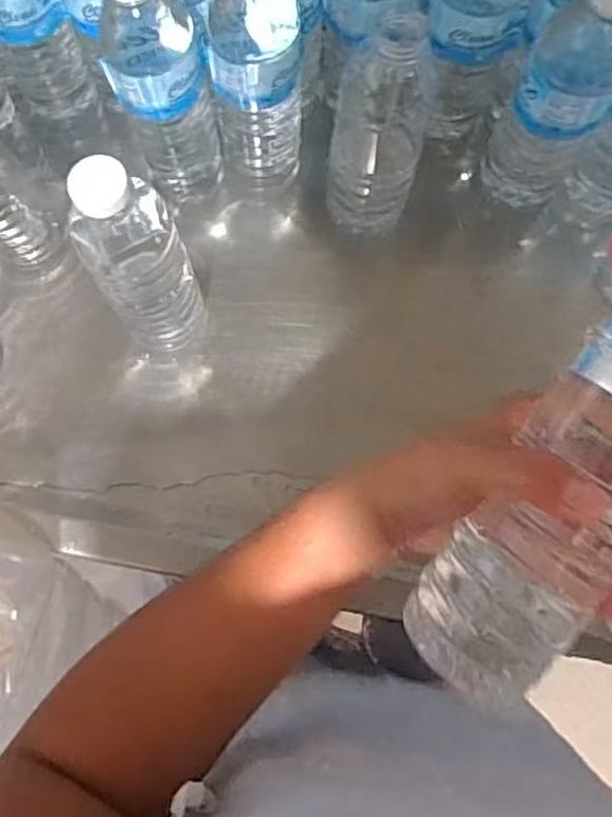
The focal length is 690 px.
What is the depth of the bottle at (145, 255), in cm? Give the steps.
Opposite edges: (87, 156), (185, 352)
Real size ≈ 14.2 cm
Size in the image = √((185 − 87)² + (352 − 156)²) = 219 px
Depth = focal length × real size / size in the image = 690 × 14.2 / 219 = 44.7 cm
